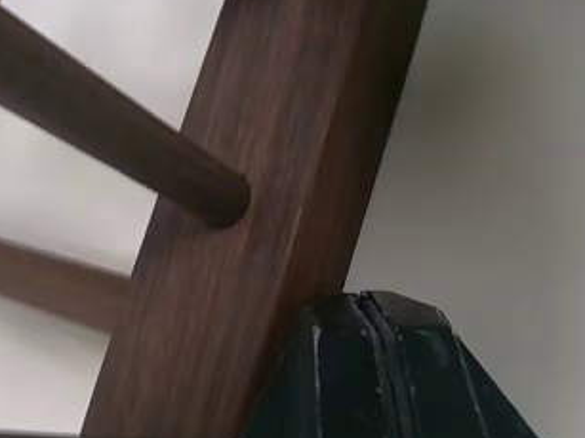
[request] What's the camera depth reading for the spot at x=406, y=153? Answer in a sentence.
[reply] The distance between the lens and the spot at x=406, y=153 is 10.9 cm.
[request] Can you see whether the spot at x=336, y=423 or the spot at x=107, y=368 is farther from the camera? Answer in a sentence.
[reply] For the spot at x=336, y=423 versus the spot at x=107, y=368, the deeper object is the spot at x=107, y=368.
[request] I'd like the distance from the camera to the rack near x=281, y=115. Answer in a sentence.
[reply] Judging by eye, the rack near x=281, y=115 is 9.9 cm from the camera.
